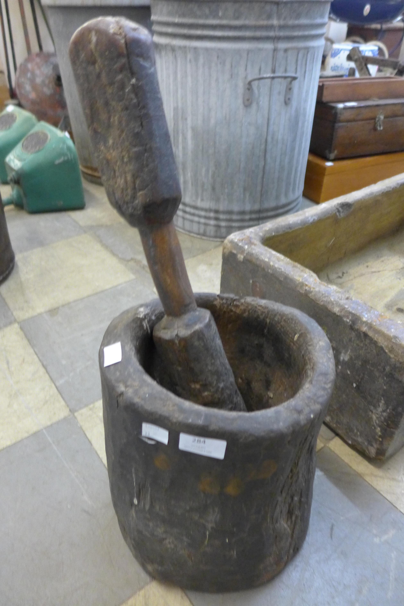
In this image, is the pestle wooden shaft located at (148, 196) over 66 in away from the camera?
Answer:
no
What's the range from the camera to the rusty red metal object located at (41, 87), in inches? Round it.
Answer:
Looks like 97 in.
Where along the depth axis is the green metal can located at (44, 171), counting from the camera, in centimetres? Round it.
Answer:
The camera is 185 cm from the green metal can located at (44, 171).
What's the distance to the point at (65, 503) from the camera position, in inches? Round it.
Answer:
Roughly 42 in.
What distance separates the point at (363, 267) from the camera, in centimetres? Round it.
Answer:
Estimated at 143 cm.
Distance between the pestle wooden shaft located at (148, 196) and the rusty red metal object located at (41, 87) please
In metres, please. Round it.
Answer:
I get 1.94 m.
